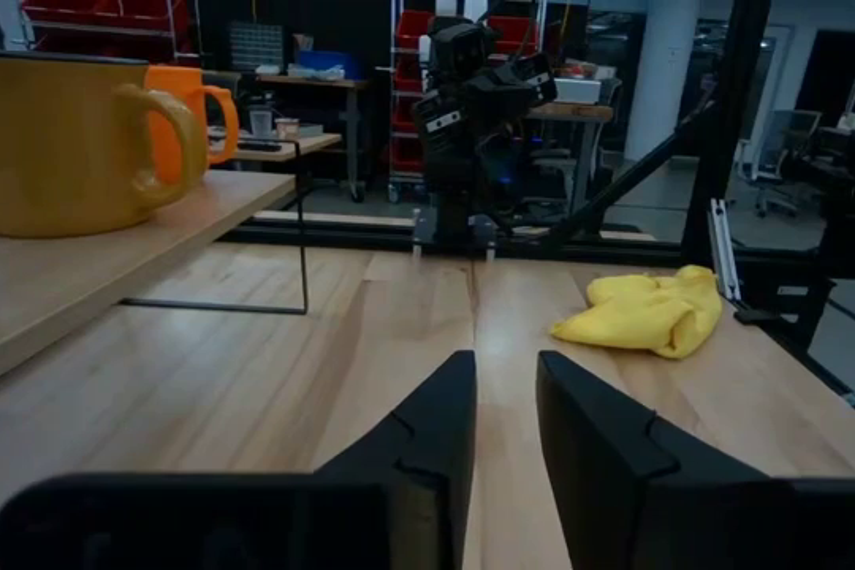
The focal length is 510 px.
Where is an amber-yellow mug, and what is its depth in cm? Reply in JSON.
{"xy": [59, 181], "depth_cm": 27.8}
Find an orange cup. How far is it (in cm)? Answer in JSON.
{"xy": [174, 79], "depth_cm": 41.3}
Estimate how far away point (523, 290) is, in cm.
66.3
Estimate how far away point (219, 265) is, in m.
0.676
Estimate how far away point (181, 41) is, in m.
3.779
